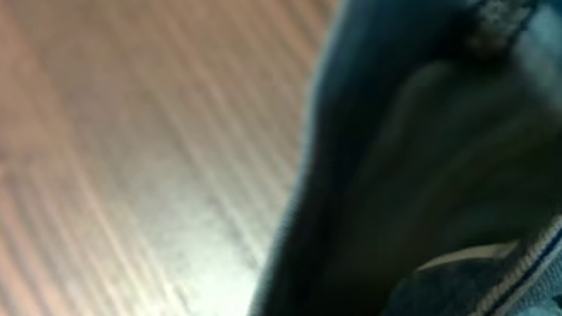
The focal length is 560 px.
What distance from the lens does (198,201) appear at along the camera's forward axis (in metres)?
0.235

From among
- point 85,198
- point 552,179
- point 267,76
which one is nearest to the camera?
point 552,179

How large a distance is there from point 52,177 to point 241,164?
0.083 metres

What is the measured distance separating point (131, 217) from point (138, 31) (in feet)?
0.246

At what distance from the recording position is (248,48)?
0.221m

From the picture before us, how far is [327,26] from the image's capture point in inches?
8.30

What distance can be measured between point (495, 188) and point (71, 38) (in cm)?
17.6

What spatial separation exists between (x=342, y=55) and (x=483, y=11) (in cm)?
5.3

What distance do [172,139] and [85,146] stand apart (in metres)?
0.038

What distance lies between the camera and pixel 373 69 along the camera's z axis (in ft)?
0.671

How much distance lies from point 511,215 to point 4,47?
0.697 feet

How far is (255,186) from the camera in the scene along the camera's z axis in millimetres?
227

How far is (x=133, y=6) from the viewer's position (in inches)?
9.16

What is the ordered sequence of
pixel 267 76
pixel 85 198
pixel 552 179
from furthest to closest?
1. pixel 85 198
2. pixel 267 76
3. pixel 552 179

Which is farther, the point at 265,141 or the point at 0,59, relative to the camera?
the point at 0,59

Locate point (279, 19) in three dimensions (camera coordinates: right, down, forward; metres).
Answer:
(0.000, -0.052, 0.216)

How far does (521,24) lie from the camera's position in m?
0.187

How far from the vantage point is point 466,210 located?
7.59 inches

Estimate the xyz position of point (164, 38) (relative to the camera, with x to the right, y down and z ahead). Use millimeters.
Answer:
(-44, -46, 231)

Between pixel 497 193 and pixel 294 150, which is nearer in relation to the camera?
pixel 497 193

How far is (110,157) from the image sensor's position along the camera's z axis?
0.244 meters

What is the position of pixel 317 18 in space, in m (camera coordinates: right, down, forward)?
(0.014, -0.052, 0.212)

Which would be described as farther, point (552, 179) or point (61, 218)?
point (61, 218)
